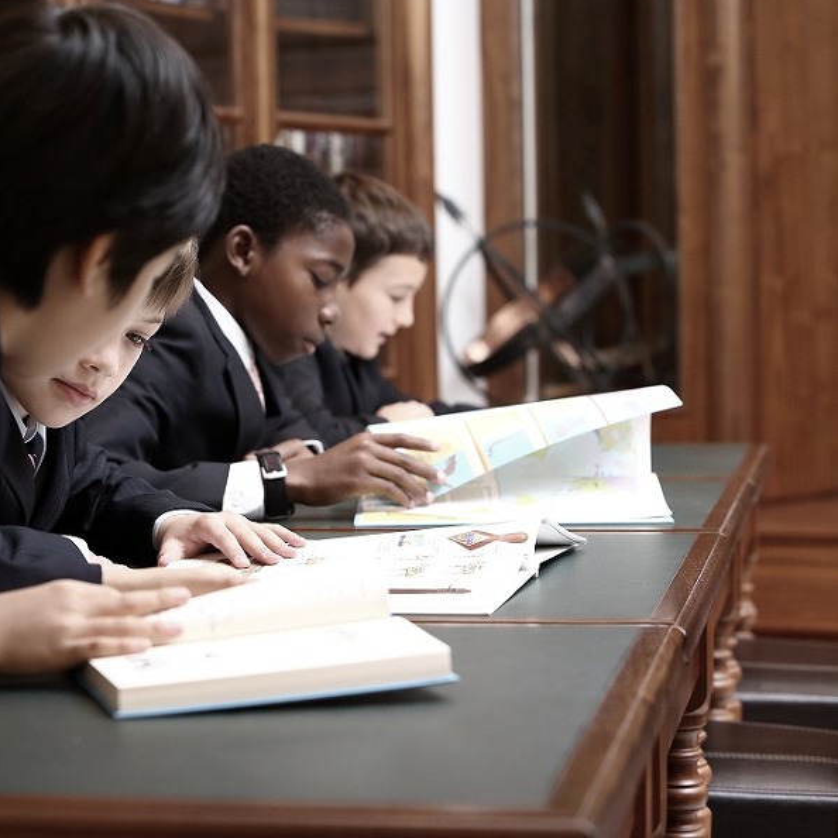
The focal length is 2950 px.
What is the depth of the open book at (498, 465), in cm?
328.3
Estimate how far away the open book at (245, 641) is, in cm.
240.8
